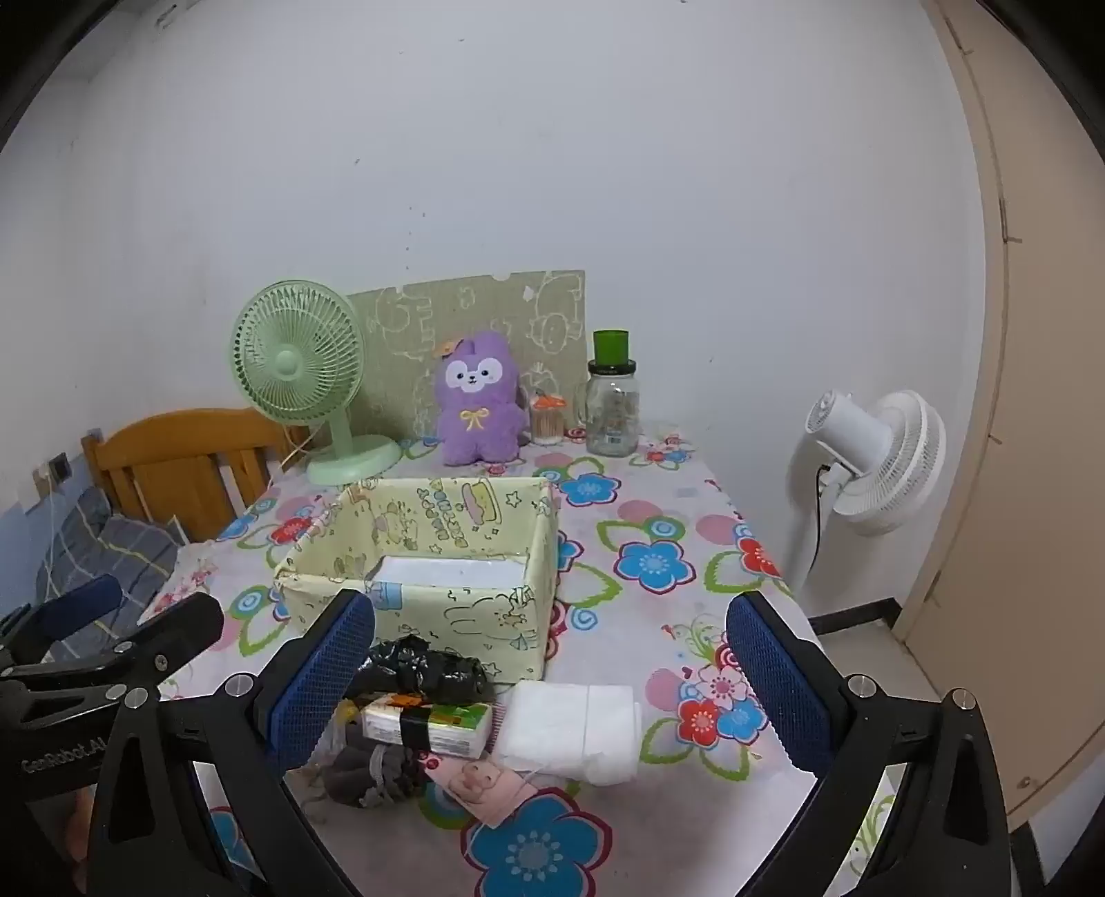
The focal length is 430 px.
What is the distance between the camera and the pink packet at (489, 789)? 199 millimeters
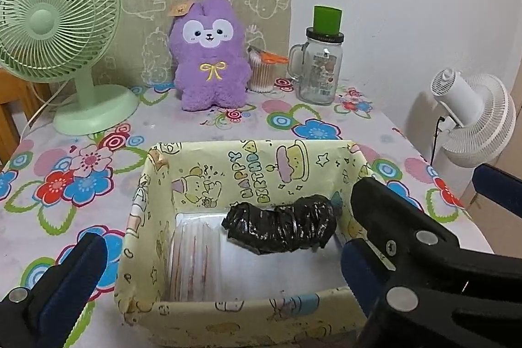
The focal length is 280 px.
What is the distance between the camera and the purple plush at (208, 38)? 461 millimeters
